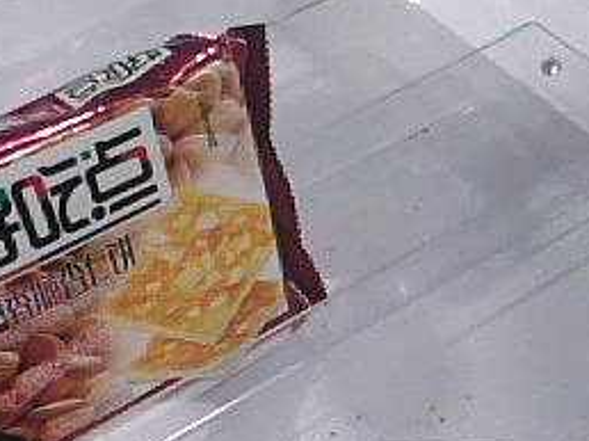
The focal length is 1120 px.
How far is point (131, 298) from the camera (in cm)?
37.6
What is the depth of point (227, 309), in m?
0.403
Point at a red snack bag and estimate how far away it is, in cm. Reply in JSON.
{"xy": [90, 250], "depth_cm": 35.9}
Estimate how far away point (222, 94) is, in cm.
36.5
